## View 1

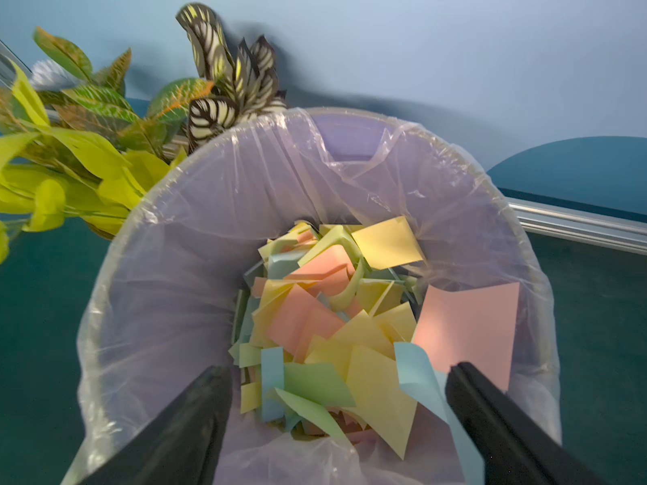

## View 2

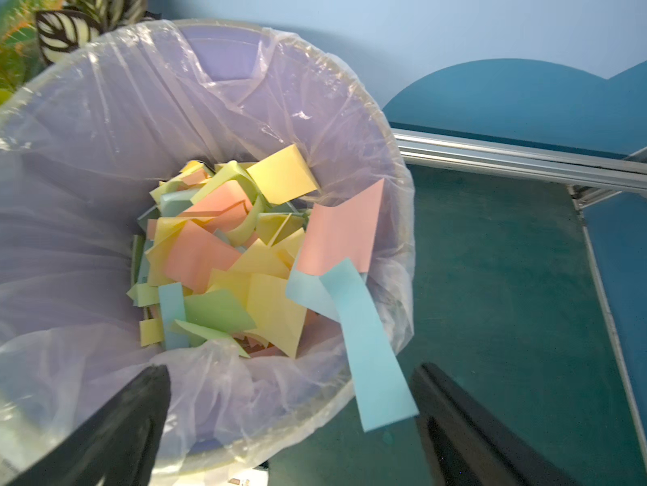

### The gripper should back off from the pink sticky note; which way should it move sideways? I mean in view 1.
left

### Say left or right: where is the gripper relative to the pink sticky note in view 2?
right

